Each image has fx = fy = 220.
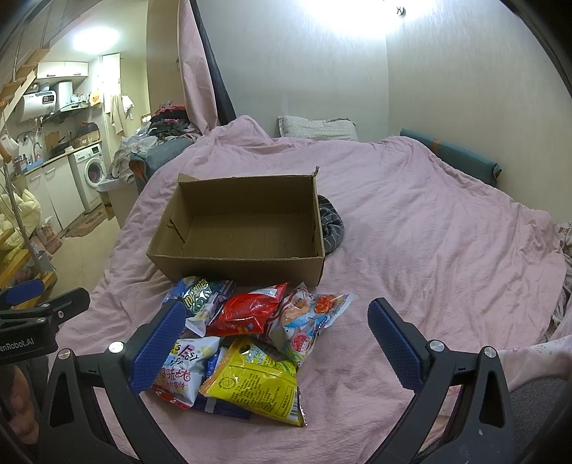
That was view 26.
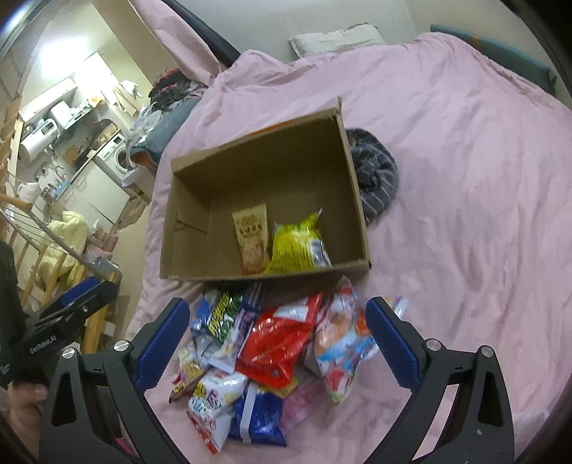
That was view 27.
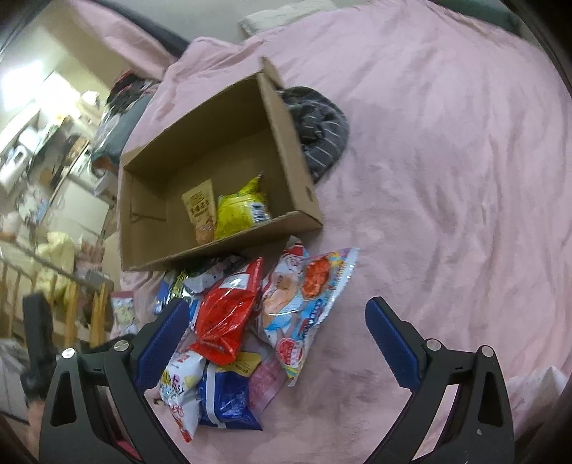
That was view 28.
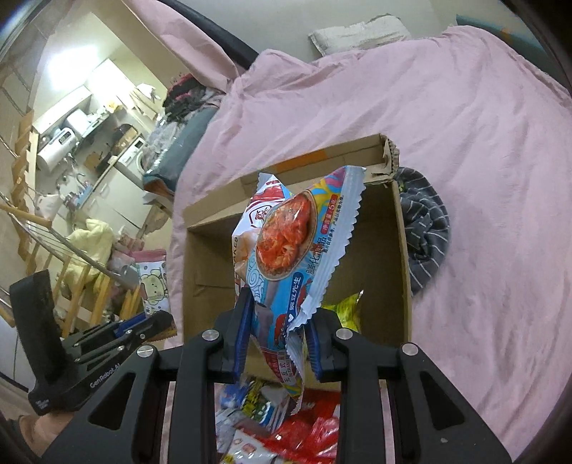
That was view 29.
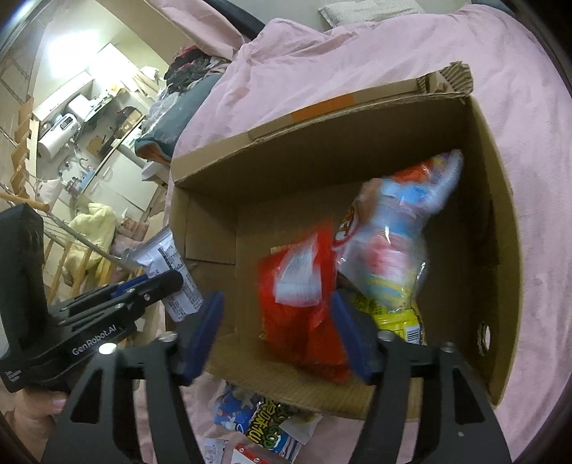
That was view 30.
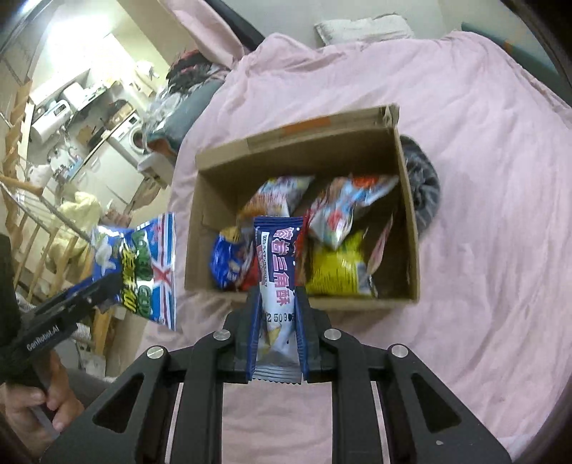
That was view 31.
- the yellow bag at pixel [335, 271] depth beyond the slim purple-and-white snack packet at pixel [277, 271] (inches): 5.1
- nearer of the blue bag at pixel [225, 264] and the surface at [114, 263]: surface at [114, 263]
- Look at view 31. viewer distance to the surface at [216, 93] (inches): 23.5
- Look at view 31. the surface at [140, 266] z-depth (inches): 6.3
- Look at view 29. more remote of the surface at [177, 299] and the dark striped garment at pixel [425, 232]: surface at [177, 299]
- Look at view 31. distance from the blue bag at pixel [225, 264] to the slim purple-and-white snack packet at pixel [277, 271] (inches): 7.7
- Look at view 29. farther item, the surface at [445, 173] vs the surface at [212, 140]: surface at [212, 140]
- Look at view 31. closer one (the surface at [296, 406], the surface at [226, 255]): surface at [296, 406]
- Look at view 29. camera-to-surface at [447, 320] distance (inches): 7.3
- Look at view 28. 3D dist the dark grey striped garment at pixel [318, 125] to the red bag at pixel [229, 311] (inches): 10.1
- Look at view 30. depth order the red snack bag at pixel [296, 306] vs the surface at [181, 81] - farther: surface at [181, 81]
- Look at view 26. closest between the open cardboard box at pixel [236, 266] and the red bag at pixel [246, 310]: red bag
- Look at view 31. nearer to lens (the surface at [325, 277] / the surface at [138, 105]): surface at [325, 277]
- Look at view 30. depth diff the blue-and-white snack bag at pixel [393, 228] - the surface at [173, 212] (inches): -4.0
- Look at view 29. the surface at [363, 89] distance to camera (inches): 21.0
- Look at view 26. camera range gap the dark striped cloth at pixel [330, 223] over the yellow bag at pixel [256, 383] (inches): 11.4
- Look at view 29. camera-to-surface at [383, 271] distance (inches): 9.5
